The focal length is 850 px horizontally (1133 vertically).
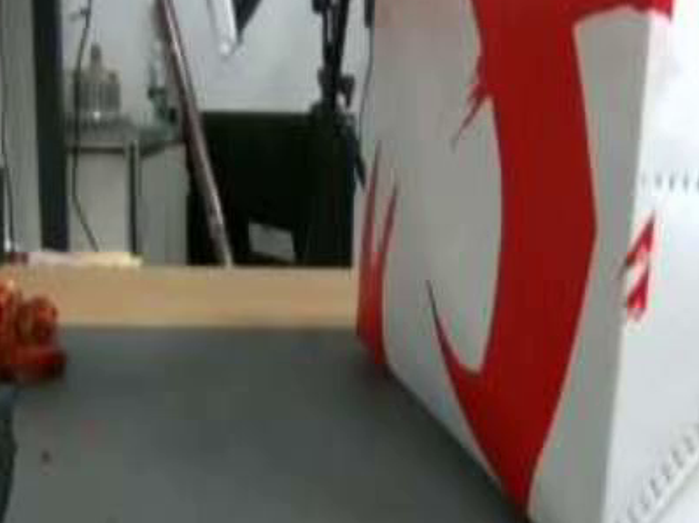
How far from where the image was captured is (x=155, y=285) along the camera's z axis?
27.50 inches

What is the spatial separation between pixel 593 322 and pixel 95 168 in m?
1.66

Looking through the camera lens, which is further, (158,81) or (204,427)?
(158,81)

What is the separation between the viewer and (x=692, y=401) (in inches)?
10.18

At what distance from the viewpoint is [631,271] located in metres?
0.25

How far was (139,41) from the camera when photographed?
2733 mm

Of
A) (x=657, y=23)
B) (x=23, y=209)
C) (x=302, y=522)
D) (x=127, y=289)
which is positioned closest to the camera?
(x=657, y=23)

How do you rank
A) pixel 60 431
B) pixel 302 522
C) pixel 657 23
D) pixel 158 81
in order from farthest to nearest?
pixel 158 81
pixel 60 431
pixel 302 522
pixel 657 23

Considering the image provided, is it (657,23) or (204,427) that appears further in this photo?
(204,427)

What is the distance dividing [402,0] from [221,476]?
0.595 ft

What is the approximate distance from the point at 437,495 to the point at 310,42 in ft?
8.43

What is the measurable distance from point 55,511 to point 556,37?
21.2cm

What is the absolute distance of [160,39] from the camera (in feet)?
8.90

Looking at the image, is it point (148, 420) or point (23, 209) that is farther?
point (23, 209)

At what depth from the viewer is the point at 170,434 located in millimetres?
376

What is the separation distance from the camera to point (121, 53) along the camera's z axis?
2723 mm

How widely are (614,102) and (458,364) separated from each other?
12.1cm

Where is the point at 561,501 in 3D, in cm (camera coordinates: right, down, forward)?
(6.9, 5.9, 27.7)

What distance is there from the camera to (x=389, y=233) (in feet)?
1.39

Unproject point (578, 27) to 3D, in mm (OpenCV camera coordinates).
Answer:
(69, -53, 268)

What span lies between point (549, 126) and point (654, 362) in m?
0.07

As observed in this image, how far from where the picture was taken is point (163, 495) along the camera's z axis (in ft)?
1.04

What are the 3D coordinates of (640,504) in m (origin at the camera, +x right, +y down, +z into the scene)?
(0.088, 0.056, 0.258)
